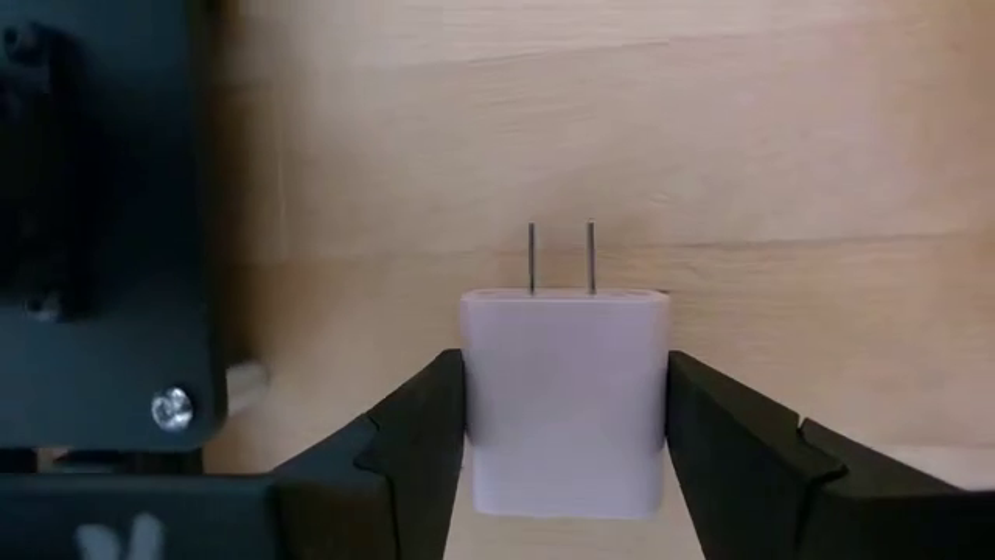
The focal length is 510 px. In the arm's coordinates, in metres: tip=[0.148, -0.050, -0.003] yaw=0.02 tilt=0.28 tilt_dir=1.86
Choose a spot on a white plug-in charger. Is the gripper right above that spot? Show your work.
White plug-in charger: at (565, 347)
Spot straight below the gripper: (548, 373)
Gap right in the picture ≈ 0.002 m
Gap up in the picture ≈ 0.008 m
Picture right, in the arm's axes = (cos(yaw), sin(yaw)) = (cos(0.02), sin(0.02)) = (1.000, 0.020)
Picture up, in the arm's axes = (-sin(yaw), cos(yaw)) = (-0.020, 1.000)
Move = gap right × picture right + gap up × picture up = 0.002 × (1.000, 0.020) + 0.008 × (-0.020, 1.000) = (0.002, 0.008) m
Target = tip + move = (0.148, -0.050) + (0.002, 0.008) = (0.150, -0.042) m
Length of the move = √(0.002² + 0.008²) = 0.008 m
Lined up (within 0.02 m)? 0.008 < 0.02, so yes
